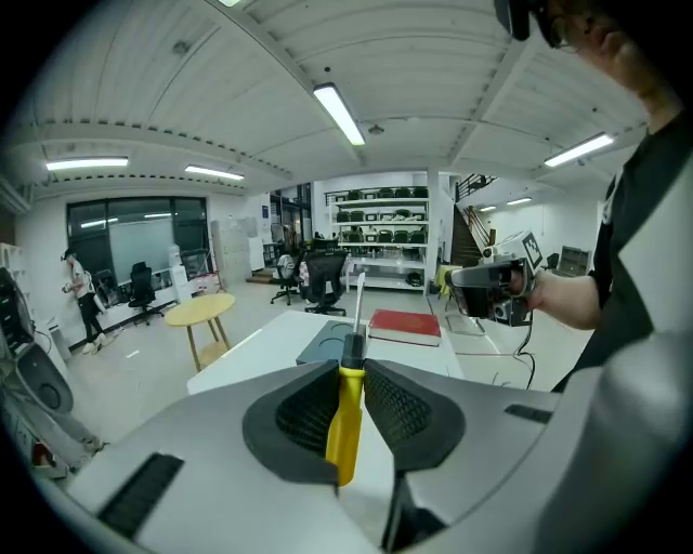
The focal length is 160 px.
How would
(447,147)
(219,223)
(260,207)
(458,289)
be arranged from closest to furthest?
(458,289) < (447,147) < (219,223) < (260,207)

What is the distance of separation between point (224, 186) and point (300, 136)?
10.285 feet

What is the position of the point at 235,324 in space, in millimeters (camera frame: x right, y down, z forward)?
(-1839, 719, 2262)

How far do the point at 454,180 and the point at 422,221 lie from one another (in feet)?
22.307

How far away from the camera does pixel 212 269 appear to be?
12.926 ft

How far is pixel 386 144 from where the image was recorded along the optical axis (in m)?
2.531

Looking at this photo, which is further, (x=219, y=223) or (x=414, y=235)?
(x=219, y=223)

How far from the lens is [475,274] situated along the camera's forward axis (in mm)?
206

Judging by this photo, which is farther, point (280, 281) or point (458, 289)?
point (280, 281)

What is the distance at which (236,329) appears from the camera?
83.13 inches

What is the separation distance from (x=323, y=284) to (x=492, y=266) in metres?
1.941

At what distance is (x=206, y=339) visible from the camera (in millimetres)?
1784

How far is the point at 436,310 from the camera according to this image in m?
2.603

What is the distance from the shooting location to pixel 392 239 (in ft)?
10.580

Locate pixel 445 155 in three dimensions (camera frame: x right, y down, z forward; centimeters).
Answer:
(198.0, -258.8, 262.8)

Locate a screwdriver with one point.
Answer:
(344,417)

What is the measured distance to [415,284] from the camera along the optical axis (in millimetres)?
3262

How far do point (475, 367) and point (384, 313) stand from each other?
152.3 cm
